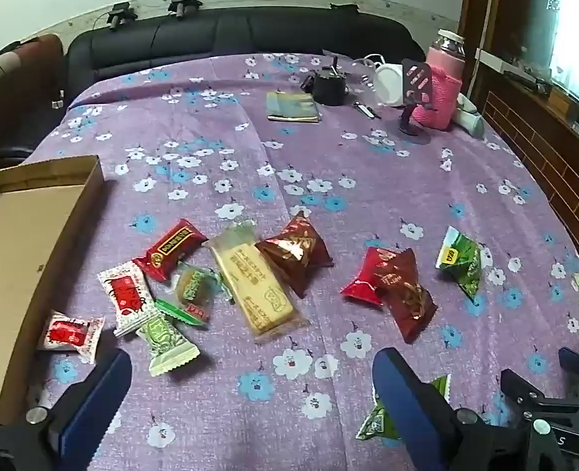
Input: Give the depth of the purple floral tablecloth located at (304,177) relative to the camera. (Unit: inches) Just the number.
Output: 13.5
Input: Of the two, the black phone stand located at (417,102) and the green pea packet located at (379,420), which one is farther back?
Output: black phone stand
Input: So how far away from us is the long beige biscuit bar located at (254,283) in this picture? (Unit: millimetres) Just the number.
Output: 220
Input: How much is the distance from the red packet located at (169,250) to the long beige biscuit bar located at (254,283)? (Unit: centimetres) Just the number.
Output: 7.7
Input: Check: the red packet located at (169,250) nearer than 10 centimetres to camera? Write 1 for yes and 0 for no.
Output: 0
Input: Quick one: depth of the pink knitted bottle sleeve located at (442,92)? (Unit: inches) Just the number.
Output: 17.2
